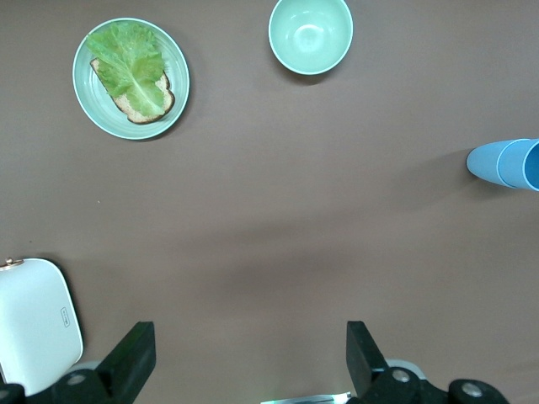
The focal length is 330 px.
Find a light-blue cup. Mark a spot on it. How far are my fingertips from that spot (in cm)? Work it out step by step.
Where the fingertips would meet: pixel (251, 328), depth ≈ 16.4 cm
Light-blue cup: pixel (519, 159), depth ≈ 47.4 cm
Forward = object depth - fingertip depth = 47.4 - 16.4 = 31.0 cm
Right of the fingertips ≈ 37.2 cm
Down from the fingertips ≈ -13.0 cm
Straight-line distance = √(forward² + right² + down²) = √(31.0² + 37.2² + (-13.0)²) = 50.1 cm
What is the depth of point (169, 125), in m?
0.576
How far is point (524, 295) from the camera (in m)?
0.657
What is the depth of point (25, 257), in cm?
63.7
